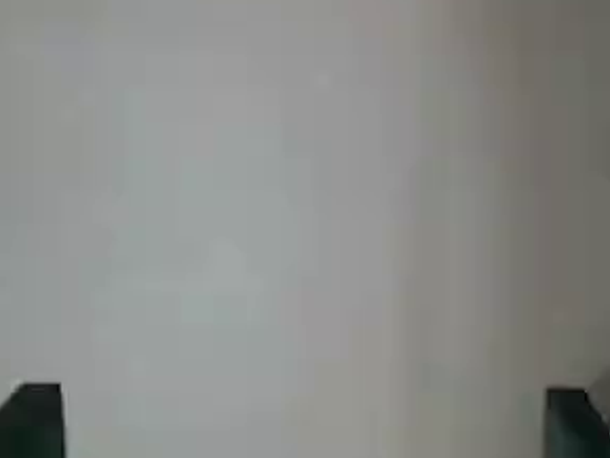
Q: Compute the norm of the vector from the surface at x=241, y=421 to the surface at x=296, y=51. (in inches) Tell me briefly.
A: I'd say 11.8 inches.
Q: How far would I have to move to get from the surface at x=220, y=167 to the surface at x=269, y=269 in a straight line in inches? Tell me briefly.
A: I'd say 3.5 inches.
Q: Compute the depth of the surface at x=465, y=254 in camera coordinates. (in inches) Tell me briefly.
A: The camera is 25.1 inches from the surface at x=465, y=254.
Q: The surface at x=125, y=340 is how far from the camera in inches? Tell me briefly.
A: Around 26.5 inches.
